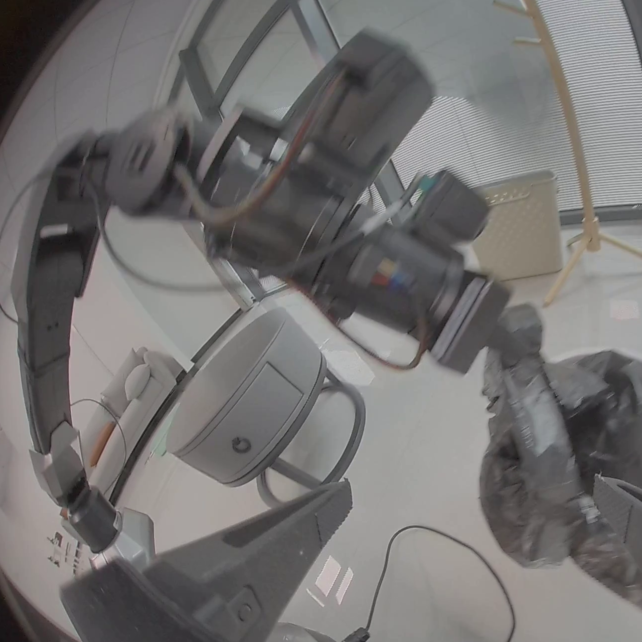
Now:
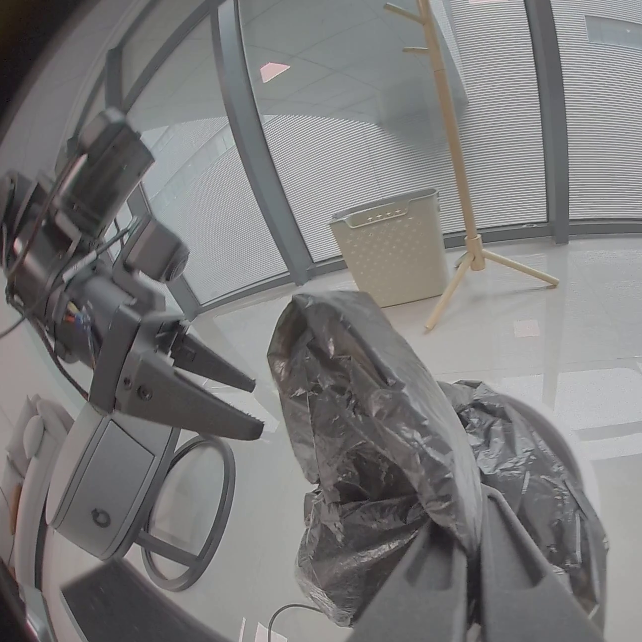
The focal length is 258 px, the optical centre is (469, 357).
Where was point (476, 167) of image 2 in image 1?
[586, 147]
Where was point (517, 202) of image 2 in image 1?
[622, 180]
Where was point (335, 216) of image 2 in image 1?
hidden
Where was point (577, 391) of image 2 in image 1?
out of view
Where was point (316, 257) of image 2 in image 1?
hidden
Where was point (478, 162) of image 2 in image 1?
[588, 141]
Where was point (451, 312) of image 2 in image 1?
[566, 289]
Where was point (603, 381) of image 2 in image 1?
out of view
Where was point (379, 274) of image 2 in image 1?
[499, 251]
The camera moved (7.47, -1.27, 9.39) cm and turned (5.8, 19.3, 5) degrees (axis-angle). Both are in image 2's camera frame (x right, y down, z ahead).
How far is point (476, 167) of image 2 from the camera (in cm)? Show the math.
Match in image 1: (586, 147)
Lens distortion: too large to triangulate
Depth ≈ 105.8 cm
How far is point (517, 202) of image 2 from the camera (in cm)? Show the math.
Match in image 1: (622, 180)
Lens distortion: too large to triangulate
Depth ≈ 116.5 cm
